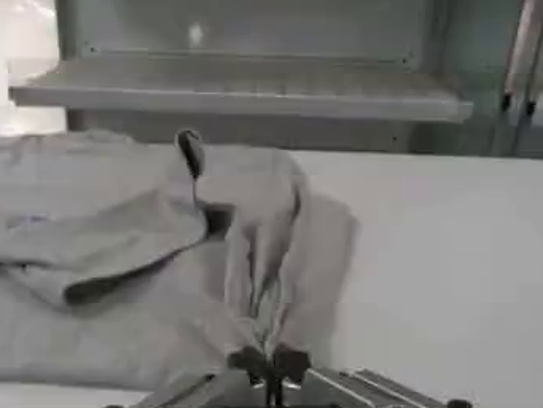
Has the point at (261, 2) got more than 200 centimeters of space between it and the camera? (Y/N)
N
How far into the scene is the point at (389, 193), counting from the camera? Measure in cm. Roughly is fine.
44
need distance the point at (261, 2) to the point at (51, 405)
Measure in cm. Roughly is fine.
126
Along the camera's optical axis, how much farther is the point at (215, 67) than the point at (268, 90)? Measure in cm. Roughly is fine.
17
Say the depth of the point at (325, 287). Measure in cm. Roughly is fine.
30
Quick one: depth of the point at (51, 405)? Measure in cm. Roughly is fine.
21
What's the length of the vector from the point at (215, 67) to the point at (325, 287)? Measure in cm. Roughly is fine.
102
